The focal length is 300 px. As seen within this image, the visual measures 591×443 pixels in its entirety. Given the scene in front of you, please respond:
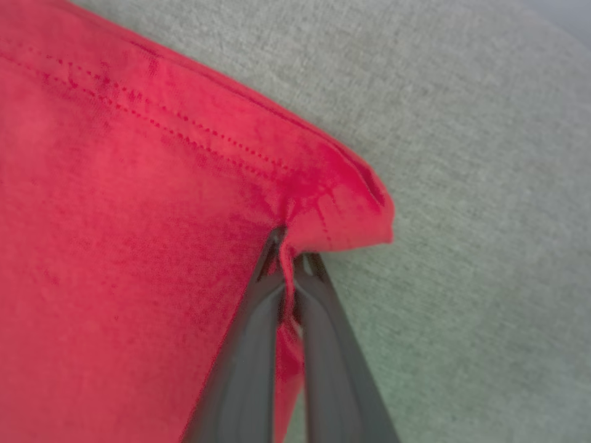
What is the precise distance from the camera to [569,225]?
0.097 m

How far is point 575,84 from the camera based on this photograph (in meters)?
0.091

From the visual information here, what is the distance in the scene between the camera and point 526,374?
0.341ft

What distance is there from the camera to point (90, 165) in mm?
91

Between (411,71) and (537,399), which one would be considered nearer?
(411,71)

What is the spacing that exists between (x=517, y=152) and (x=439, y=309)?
5.3 centimetres

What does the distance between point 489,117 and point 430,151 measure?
0.019 metres

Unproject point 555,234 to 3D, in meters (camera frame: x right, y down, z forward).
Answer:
(0.084, 0.004, 0.097)

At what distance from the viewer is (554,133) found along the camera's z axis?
92 millimetres

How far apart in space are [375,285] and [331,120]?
2.02 inches

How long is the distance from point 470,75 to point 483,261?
5.5 centimetres

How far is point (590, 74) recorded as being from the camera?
0.092 m

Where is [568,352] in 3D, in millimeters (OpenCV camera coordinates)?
(98, 47, 106)

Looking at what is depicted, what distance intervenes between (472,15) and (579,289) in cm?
9.6

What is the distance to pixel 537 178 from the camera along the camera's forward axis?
0.093m

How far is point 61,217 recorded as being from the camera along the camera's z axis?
0.091m

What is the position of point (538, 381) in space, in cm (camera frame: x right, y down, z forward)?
(8.7, 5.7, 10.6)

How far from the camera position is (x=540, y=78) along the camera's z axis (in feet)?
0.290

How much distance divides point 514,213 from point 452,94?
0.042 metres

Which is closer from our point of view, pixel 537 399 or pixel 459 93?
pixel 459 93
